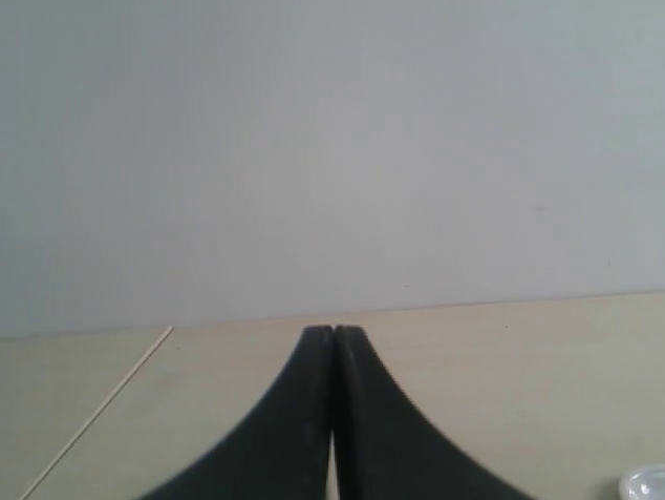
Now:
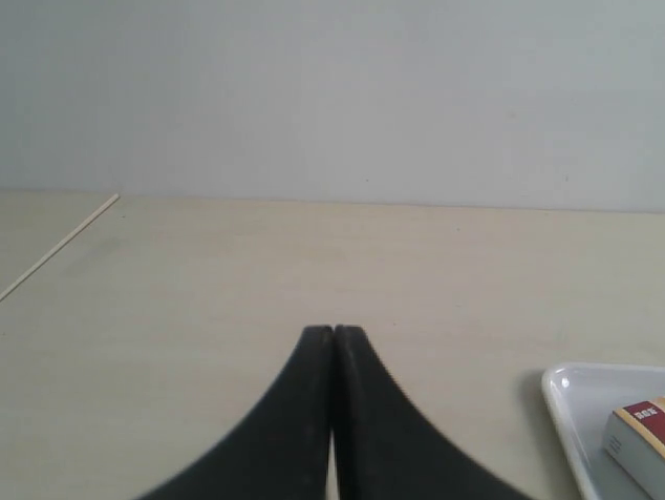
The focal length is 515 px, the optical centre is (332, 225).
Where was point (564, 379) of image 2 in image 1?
[644, 486]
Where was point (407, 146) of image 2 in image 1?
[442, 250]
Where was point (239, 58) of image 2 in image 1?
[275, 189]
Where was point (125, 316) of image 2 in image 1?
[184, 453]
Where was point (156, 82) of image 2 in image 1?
[203, 219]
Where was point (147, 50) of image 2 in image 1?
[193, 193]
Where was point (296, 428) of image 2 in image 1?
on the gripper
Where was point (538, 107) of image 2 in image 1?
[565, 200]
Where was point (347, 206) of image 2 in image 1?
[392, 314]
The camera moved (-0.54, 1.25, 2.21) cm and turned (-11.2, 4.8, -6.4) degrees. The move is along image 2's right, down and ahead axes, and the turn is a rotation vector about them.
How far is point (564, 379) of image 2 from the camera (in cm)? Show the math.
Same point in image 1: (644, 486)
Lens distortion: small
Corrected for the turn = (644, 486) rotated by (11.2, -4.8, 6.4) degrees = (545, 388)
Shift in x = 545 - 564 = -19 px
Pixels from centre = 545 - 332 = 213 px
Depth = (focal length * move right - pixels from centre * move ahead) / shift = (515 * (-0.54) - 213 * 2.21) / (-19) = (-278.1 - 470.73) / (-19) = -748.83 / (-19) = 39.4 cm
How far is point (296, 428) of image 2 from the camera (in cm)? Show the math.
Same point in image 1: it moves with the camera, so can't triangulate
Estimated depth: about 7.5 cm
